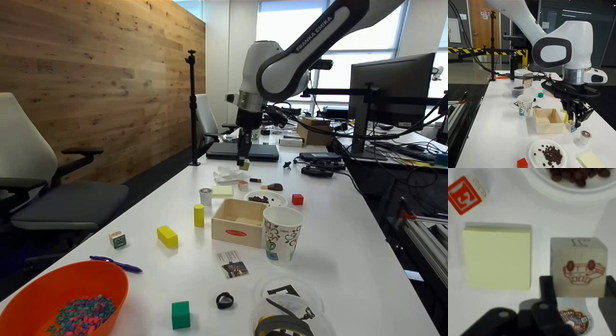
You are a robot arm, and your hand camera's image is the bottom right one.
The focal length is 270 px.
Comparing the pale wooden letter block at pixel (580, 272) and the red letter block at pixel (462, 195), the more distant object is the red letter block.
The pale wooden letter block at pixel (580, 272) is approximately 3 centimetres in width.
